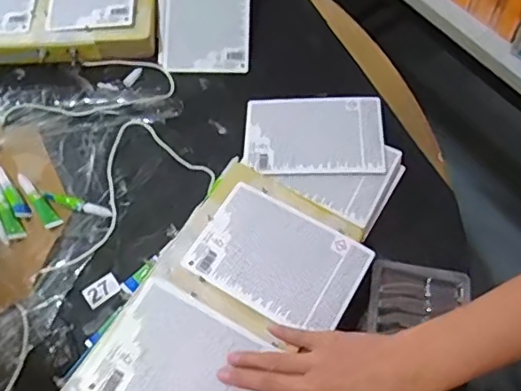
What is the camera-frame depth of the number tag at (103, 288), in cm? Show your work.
Edges: (85, 301), (117, 280)
Physical span parallel to the image plane ≈ 4.1 cm
Span in pixels = √((117 − 85)² + (301 − 280)²) = 38 px
Focal length ≈ 540 px
Depth = focal length × physical span / span in pixels = 540 × 4.1 / 38 = 58.3 cm
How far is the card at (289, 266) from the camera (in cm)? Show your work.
Edges: (208, 222), (350, 301)
Physical span parallel to the image plane ≈ 16.8 cm
Span in pixels = √((350 − 208)² + (301 − 222)²) = 162 px
Depth = focal length × physical span / span in pixels = 540 × 16.8 / 162 = 56.0 cm
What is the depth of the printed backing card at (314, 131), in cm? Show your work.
Edges: (244, 136), (384, 135)
Physical span parallel to the image plane ≈ 17.3 cm
Span in pixels = √((384 − 244)² + (136 − 135)²) = 140 px
Depth = focal length × physical span / span in pixels = 540 × 17.3 / 140 = 66.7 cm
